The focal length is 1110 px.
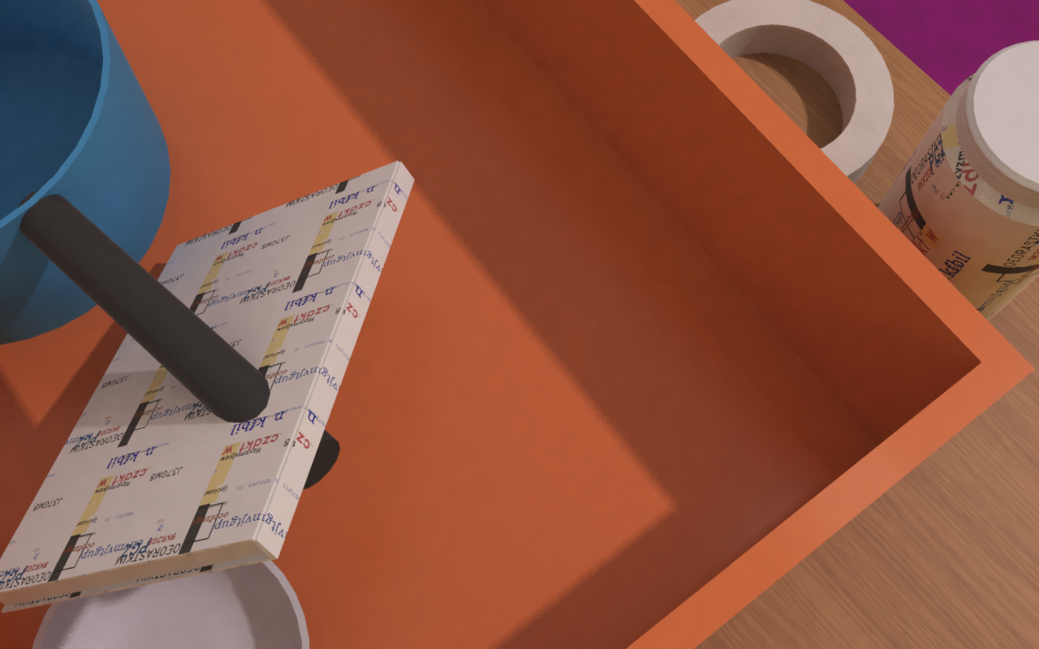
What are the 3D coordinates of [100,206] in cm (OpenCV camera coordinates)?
(-18.1, -5.1, 48.0)

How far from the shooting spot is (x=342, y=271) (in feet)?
1.38

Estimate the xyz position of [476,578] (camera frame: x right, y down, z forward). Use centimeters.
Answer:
(-1.9, 11.0, 48.0)

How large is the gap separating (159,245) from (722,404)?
279mm

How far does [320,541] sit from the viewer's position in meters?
0.49

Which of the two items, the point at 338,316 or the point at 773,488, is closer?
the point at 338,316

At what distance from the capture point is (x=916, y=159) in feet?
1.51

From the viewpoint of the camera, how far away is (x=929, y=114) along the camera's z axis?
1.863 ft

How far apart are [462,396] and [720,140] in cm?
16.3

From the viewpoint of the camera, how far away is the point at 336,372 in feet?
1.28

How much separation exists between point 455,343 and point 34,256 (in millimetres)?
186

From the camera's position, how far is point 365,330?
522 mm

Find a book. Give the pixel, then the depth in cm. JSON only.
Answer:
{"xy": [184, 462], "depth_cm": 38.4}

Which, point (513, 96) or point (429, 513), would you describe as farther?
point (513, 96)

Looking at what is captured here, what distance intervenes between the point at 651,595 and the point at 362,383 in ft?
0.53

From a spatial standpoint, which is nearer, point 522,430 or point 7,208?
point 522,430

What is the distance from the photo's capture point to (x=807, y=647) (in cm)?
47.2

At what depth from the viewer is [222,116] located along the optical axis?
564 millimetres
